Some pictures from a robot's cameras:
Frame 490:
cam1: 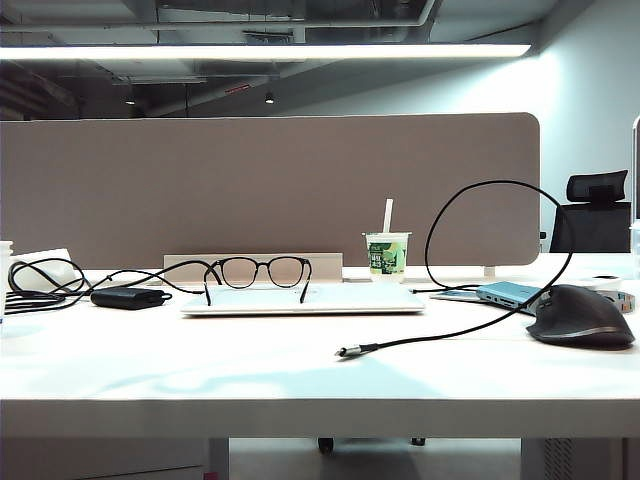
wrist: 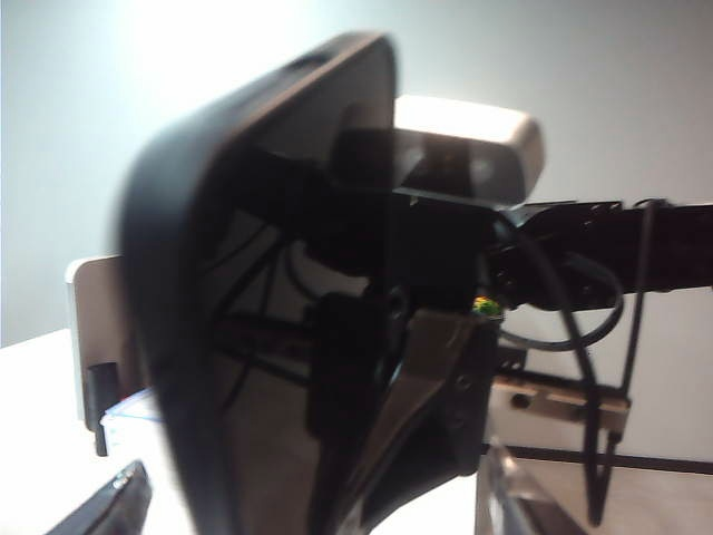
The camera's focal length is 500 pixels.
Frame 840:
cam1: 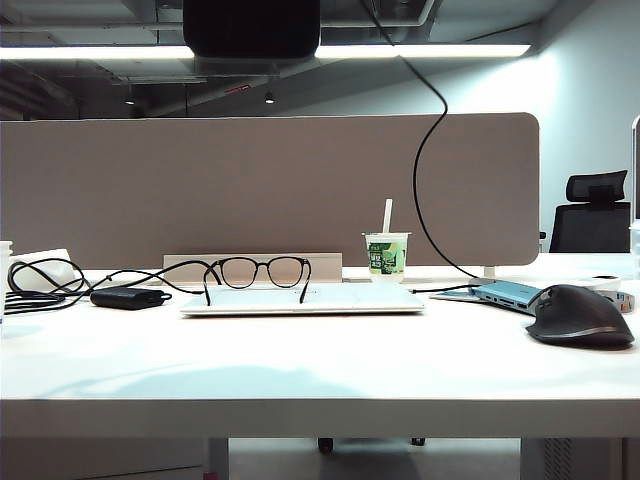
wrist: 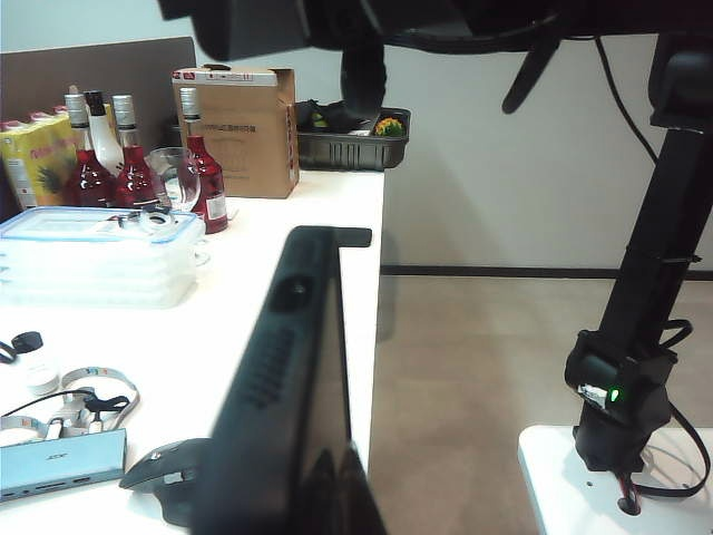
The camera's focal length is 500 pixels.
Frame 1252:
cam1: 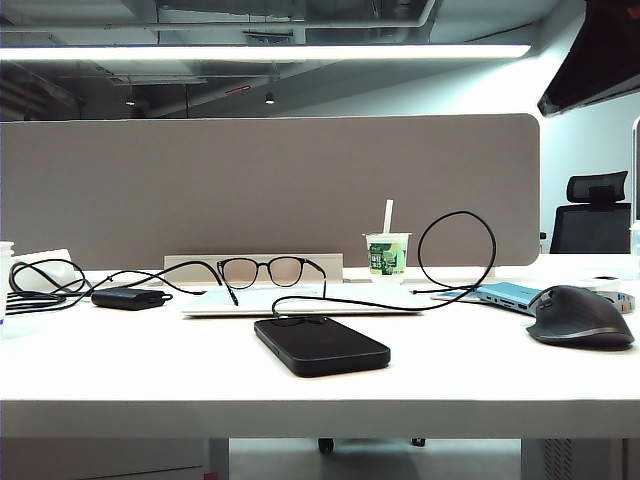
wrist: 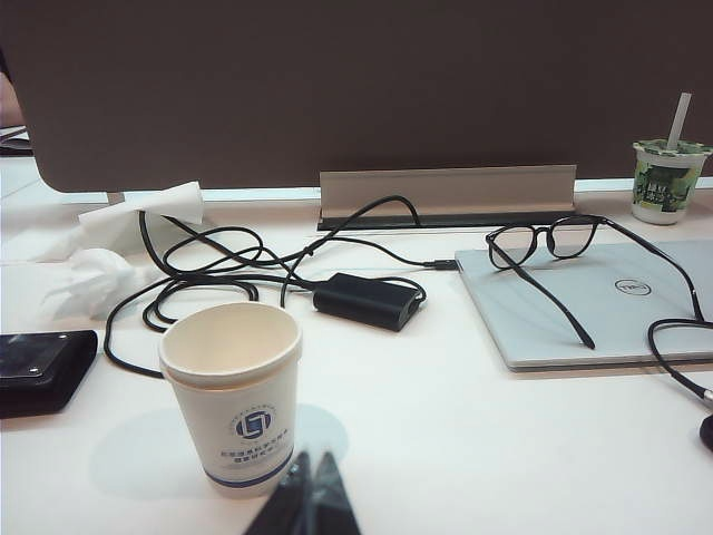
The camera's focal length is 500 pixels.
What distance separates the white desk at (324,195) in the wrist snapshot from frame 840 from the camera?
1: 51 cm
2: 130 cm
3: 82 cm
2
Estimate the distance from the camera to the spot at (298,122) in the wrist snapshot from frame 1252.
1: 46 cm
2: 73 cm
2
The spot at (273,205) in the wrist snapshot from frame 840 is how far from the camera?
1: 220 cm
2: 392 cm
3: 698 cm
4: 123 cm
4
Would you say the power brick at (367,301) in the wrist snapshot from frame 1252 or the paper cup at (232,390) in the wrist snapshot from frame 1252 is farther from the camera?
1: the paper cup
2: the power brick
2
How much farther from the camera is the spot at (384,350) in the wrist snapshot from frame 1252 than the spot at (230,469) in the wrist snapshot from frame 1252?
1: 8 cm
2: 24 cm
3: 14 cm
3
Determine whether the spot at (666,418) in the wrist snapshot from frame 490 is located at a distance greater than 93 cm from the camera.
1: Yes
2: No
1
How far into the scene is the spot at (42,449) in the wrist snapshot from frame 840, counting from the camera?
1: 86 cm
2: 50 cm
2
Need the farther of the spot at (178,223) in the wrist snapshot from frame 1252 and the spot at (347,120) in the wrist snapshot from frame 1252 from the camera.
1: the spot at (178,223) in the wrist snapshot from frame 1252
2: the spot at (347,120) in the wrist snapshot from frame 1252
2
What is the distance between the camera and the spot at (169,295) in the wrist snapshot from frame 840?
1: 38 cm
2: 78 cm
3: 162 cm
2
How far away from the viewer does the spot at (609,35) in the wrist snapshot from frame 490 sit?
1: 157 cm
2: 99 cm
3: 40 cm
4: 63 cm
1
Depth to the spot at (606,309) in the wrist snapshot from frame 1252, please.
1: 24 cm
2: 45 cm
2
